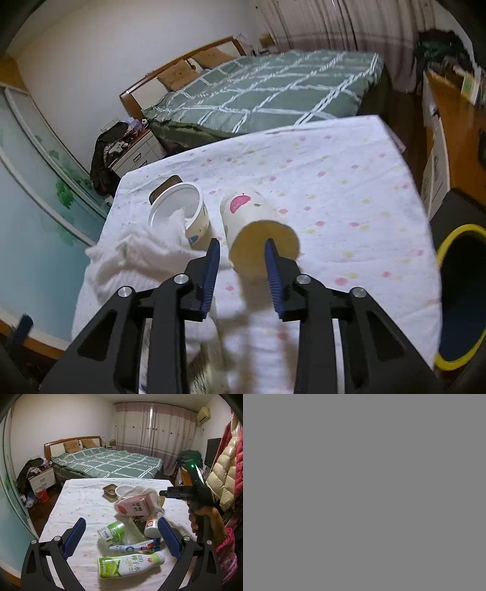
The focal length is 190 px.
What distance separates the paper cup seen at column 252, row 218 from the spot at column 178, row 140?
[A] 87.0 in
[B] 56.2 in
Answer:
B
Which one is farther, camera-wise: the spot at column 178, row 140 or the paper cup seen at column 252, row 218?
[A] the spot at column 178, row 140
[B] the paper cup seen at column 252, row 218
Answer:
A
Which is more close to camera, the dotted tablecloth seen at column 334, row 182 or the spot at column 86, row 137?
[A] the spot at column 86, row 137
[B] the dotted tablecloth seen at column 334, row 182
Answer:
B
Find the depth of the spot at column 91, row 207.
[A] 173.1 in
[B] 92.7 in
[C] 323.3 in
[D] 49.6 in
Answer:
D
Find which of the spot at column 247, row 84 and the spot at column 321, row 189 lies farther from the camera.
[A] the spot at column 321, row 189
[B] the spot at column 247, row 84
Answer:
B
